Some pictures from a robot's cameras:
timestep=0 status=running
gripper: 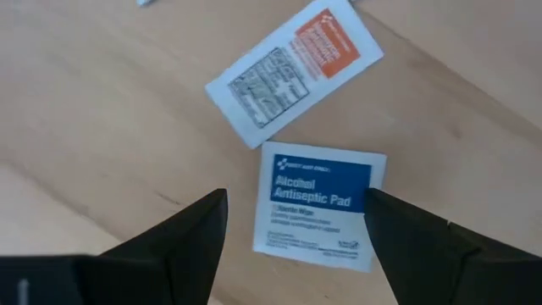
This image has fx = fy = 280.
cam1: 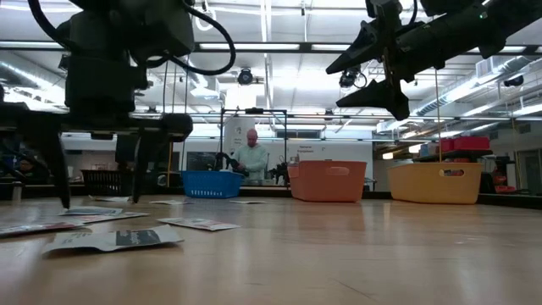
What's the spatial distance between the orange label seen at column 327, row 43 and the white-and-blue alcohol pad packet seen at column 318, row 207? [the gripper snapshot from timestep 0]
7 cm.

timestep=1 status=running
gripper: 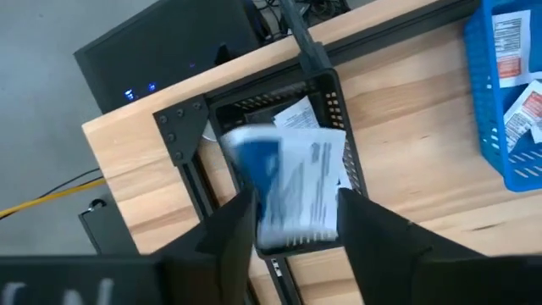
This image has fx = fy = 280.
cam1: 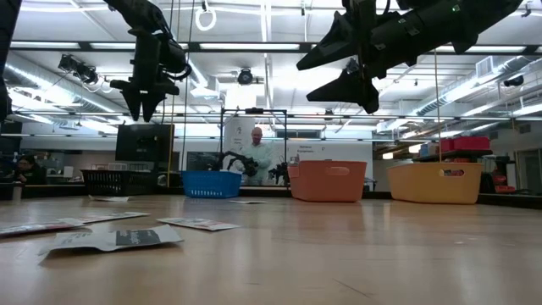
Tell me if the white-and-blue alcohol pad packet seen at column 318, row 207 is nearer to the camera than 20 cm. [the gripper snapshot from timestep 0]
Yep.

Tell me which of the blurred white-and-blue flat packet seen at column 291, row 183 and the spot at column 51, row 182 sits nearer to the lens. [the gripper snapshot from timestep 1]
The blurred white-and-blue flat packet seen at column 291, row 183.

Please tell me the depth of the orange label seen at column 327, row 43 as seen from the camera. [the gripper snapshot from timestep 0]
10 cm.

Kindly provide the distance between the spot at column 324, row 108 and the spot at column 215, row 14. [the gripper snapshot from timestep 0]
6 cm.

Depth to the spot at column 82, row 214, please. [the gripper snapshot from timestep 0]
13 cm.

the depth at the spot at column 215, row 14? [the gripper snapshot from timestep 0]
11 cm.

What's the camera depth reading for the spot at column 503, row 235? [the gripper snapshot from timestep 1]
27 cm.

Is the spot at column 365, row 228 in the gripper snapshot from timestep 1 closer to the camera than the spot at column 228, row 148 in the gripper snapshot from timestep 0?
Yep.

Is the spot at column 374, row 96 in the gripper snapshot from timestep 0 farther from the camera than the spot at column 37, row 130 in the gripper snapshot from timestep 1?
Nope.

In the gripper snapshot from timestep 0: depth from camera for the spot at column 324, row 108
11 cm.

